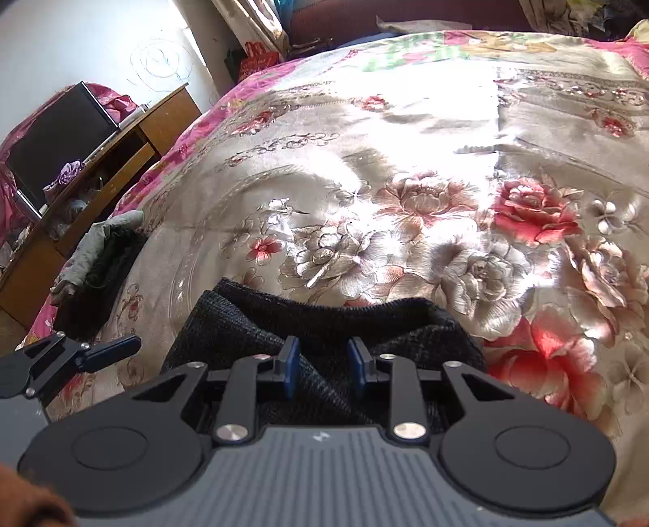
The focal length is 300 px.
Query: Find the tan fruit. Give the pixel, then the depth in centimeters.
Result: not in frame
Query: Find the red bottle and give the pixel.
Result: red bottle not found
